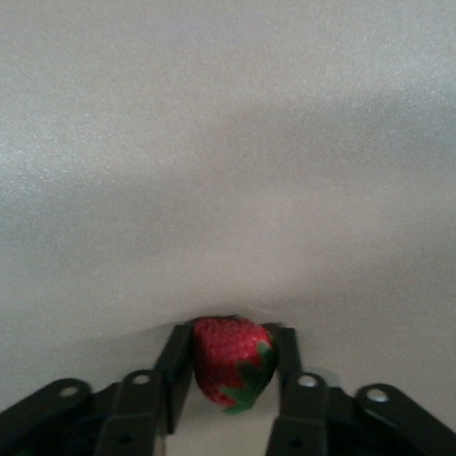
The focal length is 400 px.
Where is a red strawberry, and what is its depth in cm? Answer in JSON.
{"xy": [233, 349], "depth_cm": 13.8}
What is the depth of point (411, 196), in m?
0.152
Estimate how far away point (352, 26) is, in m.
0.140
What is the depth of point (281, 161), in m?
0.147
